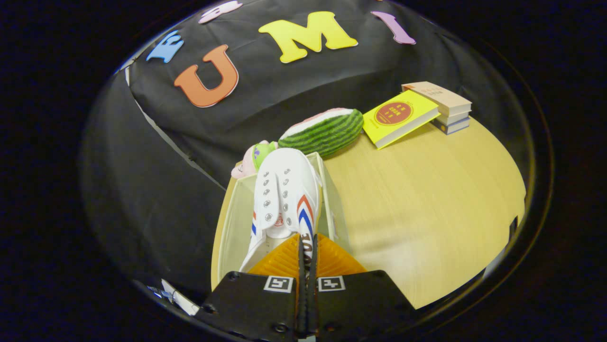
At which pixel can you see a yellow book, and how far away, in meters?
(398, 116), 0.397 meters

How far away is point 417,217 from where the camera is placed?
0.837 ft

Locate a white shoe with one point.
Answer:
(284, 199)

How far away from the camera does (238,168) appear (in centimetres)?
58.0

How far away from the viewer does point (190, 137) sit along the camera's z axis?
0.621 metres

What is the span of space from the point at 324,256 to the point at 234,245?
7.85 inches

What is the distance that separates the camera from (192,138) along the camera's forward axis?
630 mm

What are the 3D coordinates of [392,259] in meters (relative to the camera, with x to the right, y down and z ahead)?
(0.166, 0.195, 0.216)

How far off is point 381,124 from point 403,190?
0.254 m

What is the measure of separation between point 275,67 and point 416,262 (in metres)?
0.817

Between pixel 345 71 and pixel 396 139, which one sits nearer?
pixel 396 139

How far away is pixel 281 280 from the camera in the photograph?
63 millimetres

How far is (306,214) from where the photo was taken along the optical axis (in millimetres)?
138

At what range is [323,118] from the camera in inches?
16.32

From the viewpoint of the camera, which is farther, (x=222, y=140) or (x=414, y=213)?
(x=222, y=140)

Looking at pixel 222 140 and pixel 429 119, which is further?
pixel 222 140

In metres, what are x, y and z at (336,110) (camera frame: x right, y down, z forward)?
(0.091, -0.228, 0.444)

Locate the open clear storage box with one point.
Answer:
(232, 223)

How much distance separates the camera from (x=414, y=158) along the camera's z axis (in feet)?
1.206

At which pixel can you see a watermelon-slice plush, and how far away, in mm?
(325,130), 417 mm

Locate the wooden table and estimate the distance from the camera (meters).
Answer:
(417, 209), 0.267 meters

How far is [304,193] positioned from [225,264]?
20.4cm
